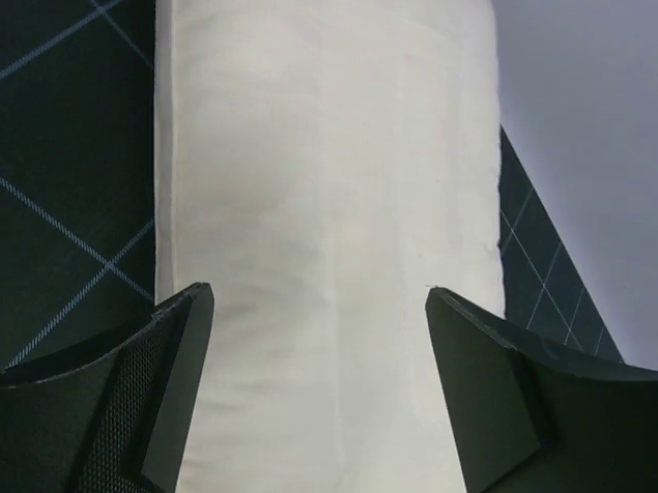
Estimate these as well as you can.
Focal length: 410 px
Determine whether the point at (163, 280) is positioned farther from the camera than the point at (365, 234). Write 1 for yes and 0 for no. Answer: 0
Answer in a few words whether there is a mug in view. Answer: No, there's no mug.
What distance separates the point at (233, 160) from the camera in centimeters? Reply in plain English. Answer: Estimated at 21.1 centimetres.
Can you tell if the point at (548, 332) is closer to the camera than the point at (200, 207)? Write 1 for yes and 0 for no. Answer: 0
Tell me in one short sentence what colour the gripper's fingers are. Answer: The gripper's fingers are black.
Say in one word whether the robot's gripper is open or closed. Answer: Open
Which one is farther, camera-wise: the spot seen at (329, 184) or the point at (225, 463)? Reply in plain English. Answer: It would be the spot seen at (329, 184).
